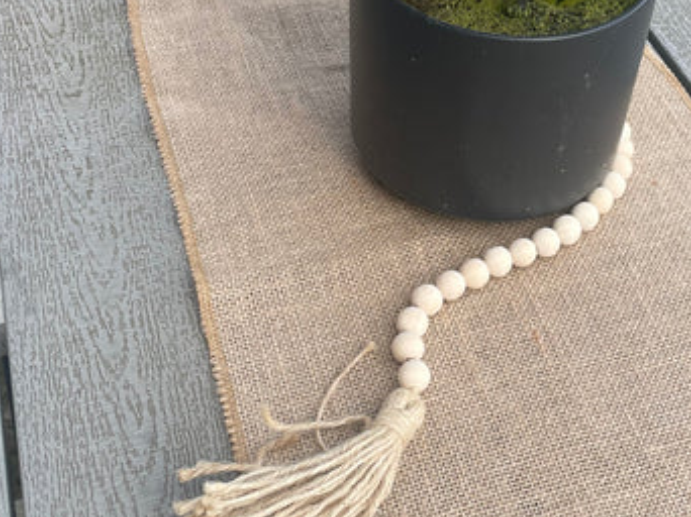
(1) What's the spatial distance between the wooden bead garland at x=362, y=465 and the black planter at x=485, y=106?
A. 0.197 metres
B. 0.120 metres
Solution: A
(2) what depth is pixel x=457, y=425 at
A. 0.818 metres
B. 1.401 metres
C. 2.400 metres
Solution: A
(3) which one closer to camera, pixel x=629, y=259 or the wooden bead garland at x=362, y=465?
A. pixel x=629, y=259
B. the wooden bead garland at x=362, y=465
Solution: B
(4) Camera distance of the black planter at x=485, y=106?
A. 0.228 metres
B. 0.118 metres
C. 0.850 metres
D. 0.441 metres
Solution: C
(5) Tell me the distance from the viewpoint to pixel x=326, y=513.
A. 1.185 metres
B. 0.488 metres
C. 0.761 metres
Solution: C
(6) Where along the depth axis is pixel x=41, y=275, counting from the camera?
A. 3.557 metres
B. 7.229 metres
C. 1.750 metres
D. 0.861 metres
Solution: D
